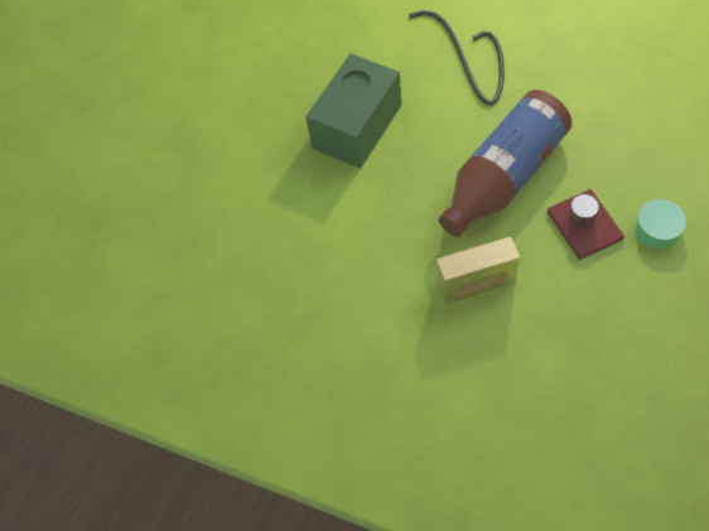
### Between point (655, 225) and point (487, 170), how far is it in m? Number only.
0.189

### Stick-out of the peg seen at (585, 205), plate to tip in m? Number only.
0.025

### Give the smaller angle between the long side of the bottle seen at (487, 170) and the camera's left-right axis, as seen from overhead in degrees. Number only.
51

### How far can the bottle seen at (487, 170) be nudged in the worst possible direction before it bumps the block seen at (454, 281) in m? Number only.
0.031

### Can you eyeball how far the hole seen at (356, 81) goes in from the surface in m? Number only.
0.005

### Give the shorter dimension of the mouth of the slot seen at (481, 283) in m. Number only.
0.023

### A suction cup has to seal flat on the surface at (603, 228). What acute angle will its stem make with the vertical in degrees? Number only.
0

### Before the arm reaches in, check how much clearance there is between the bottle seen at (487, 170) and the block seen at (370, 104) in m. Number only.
0.111

